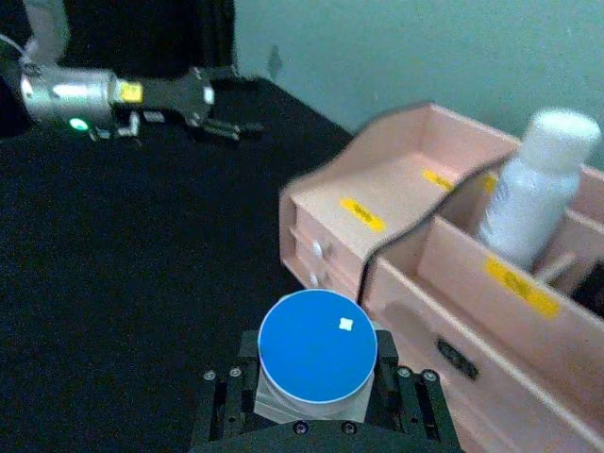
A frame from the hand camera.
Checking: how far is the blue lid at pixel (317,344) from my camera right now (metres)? Around 0.148 m.
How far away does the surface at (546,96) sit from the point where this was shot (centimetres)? Estimated at 36.2 cm.
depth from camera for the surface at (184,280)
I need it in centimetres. Maybe 36.3 cm.
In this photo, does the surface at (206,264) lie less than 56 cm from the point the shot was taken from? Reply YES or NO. YES
